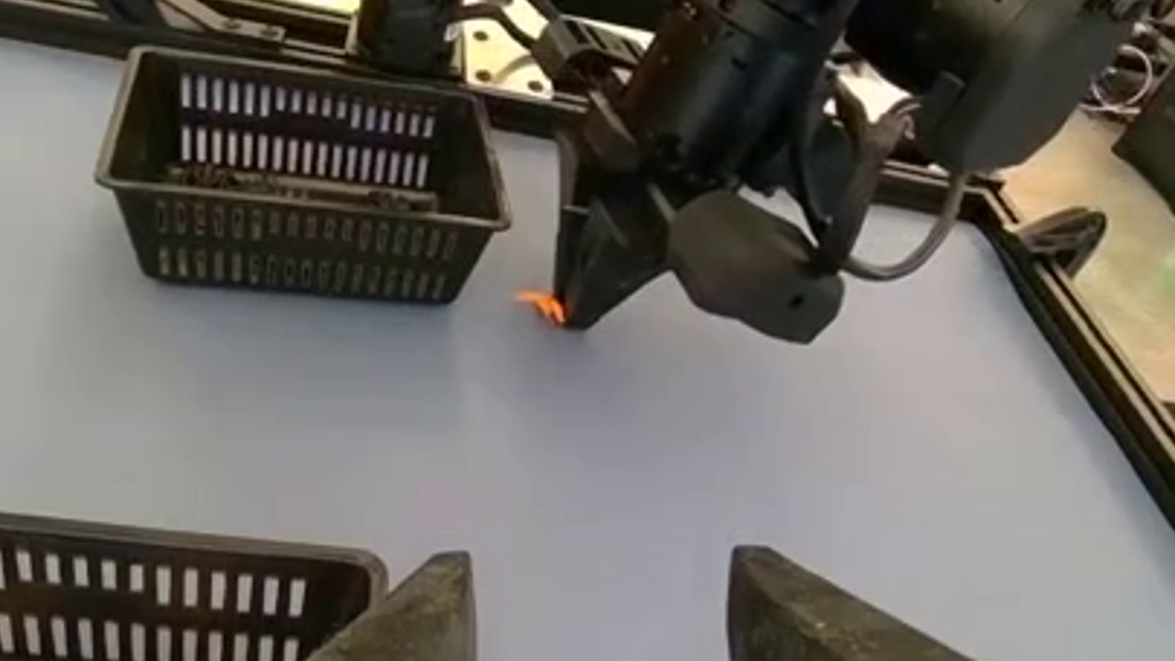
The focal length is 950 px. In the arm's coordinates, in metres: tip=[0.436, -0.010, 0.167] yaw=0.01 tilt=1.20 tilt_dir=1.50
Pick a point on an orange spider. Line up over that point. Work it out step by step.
Orange spider: at (538, 300)
Where the gripper would land: below the picture
Gap right in the picture ≈ 0.036 m
Gap up in the picture ≈ 0.295 m
Picture right, in the arm's axes = (cos(yaw), sin(yaw)) = (cos(0.01), sin(0.01)) = (1.000, 0.010)
Picture up, in the arm's axes = (-sin(yaw), cos(yaw)) = (-0.010, 1.000)
Move = gap right × picture right + gap up × picture up = 0.036 × (1.000, 0.010) + 0.295 × (-0.010, 1.000) = (0.033, 0.295) m
New position = tip + move = (0.436, -0.010) + (0.033, 0.295) = (0.469, 0.285) m
Length of the move = √(0.033² + 0.295²) = 0.297 m
Already lined up (within 0.02 m)? 0.297 ≥ 0.02, so no
